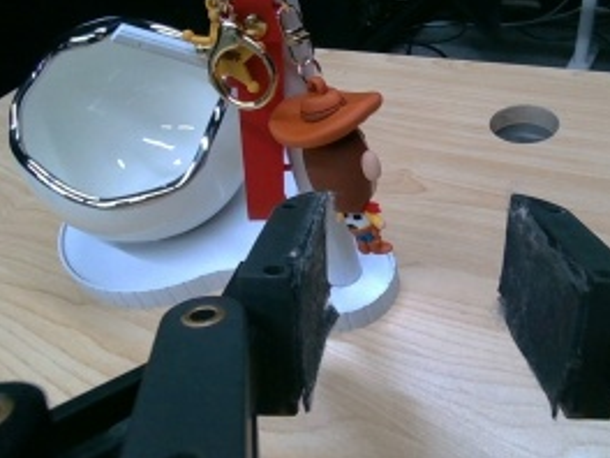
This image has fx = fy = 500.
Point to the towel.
I can't find the towel in this picture.

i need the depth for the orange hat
167 millimeters

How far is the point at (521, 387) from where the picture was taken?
219 millimeters

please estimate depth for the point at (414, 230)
304 millimeters

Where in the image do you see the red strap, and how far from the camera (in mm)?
(259, 114), 184 millimeters

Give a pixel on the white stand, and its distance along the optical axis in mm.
(174, 264), 316 millimeters

